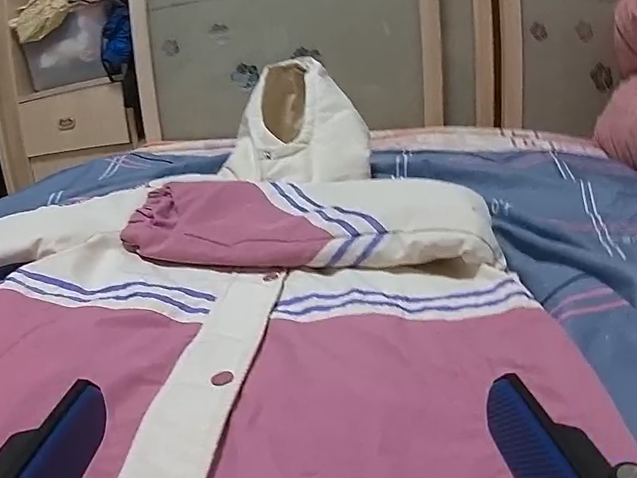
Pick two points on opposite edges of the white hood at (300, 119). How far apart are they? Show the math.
Real span: about 18.9 cm
Edges: (242, 119), (362, 119)
Span in the image = 362 - 242 = 120 px
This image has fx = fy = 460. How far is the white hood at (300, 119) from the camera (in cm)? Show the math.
Distance = focal length * real span / span in the image = 460 * 18.9 / 120 = 72.5 cm
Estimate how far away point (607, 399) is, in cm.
23.0
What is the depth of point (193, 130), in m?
1.241
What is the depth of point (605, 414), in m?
0.219
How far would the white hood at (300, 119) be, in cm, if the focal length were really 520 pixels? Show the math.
Distance = focal length * real span / span in the image = 520 * 18.9 / 120 = 81.9 cm
